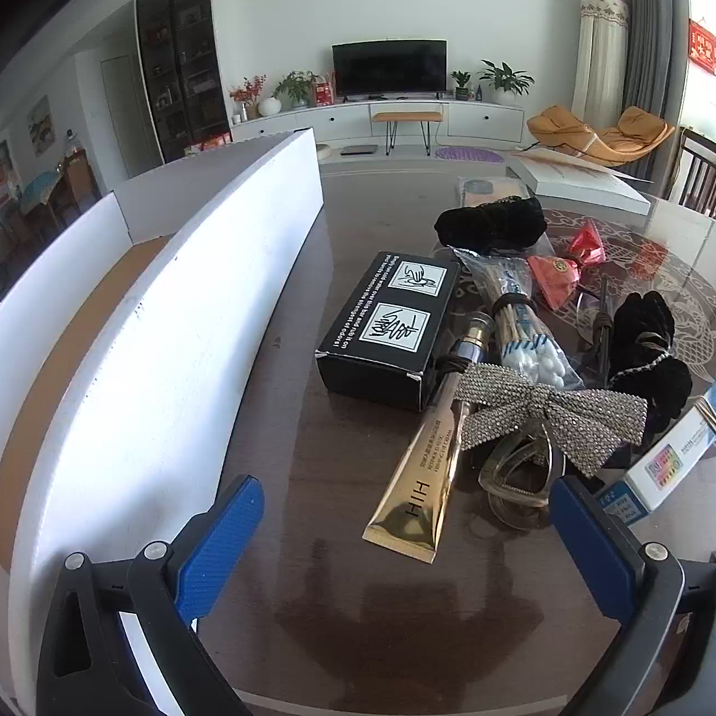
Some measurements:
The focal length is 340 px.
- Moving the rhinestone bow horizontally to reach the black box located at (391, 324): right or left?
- left
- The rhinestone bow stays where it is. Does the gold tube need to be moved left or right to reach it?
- right
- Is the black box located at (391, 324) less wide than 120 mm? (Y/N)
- Y
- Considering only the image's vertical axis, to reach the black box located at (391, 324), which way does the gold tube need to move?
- up
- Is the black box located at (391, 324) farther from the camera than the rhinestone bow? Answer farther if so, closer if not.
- farther
